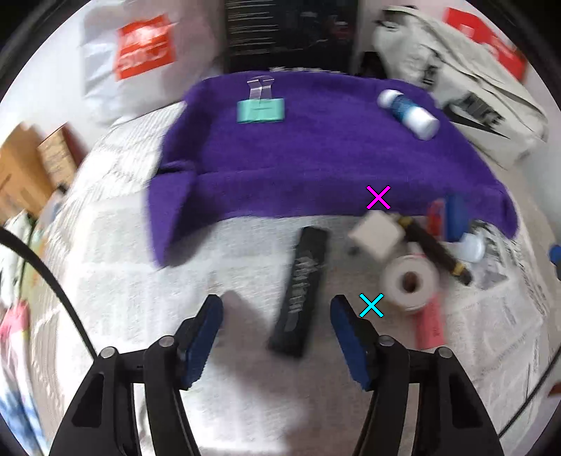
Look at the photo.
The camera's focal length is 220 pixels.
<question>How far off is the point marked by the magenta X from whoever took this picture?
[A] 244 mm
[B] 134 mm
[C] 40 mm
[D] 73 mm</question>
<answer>B</answer>
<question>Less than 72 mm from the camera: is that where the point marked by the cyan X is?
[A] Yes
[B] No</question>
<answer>B</answer>
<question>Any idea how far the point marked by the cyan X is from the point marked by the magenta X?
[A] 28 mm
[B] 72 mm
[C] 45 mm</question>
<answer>B</answer>
